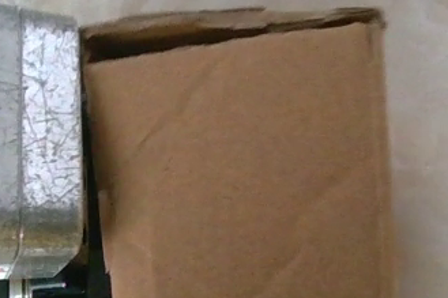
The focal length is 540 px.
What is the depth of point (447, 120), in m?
0.200
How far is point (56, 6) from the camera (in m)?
0.452
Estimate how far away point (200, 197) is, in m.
0.078
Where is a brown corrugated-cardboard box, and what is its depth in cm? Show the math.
Location: (241, 139)
Edges: (110, 274), (393, 259)
Span in the image = sqrt((393 - 110)**2 + (274 - 259)**2) = 283 px
Physical span ~ 4.2 cm
Depth = focal length * physical span / span in the image = 540 * 4.2 / 283 = 8.0 cm
